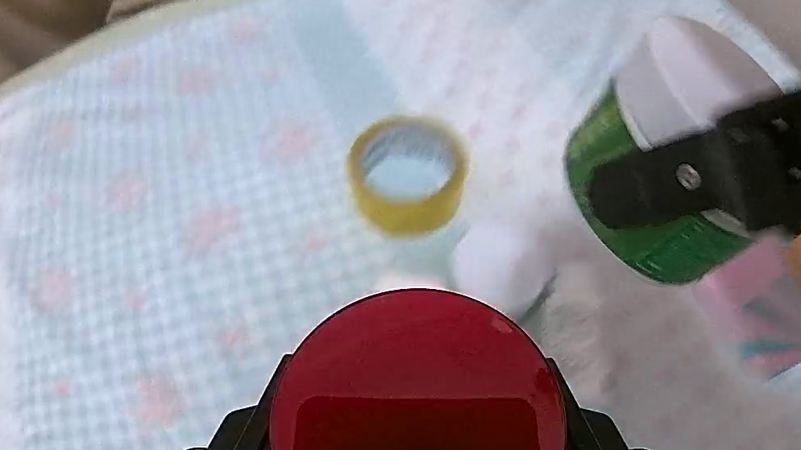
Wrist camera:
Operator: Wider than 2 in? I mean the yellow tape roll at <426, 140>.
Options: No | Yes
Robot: Yes
